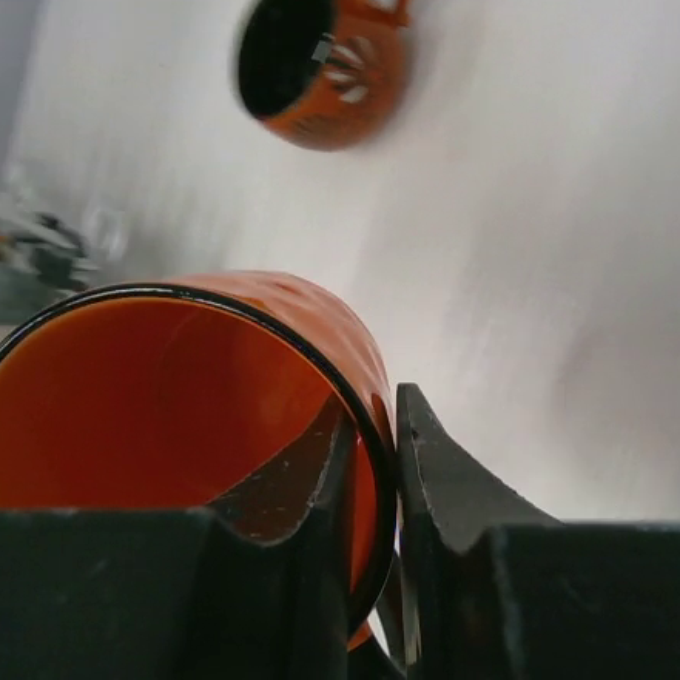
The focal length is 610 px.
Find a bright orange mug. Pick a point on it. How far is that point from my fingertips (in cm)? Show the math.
Where the fingertips would meet: pixel (377, 397), depth ≈ 14.9 cm
Bright orange mug: pixel (323, 59), depth ≈ 26.0 cm
Forward = object depth - fingertip depth = 26.0 - 14.9 = 11.1 cm
Right of the fingertips ≈ -2.6 cm
Down from the fingertips ≈ -13.0 cm
Total distance = sqrt(forward^2 + right^2 + down^2) = sqrt(11.1^2 + (-2.6)^2 + (-13.0)^2) = 17.3 cm
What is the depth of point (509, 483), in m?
0.25
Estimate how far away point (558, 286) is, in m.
0.24
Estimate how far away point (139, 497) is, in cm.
16.5
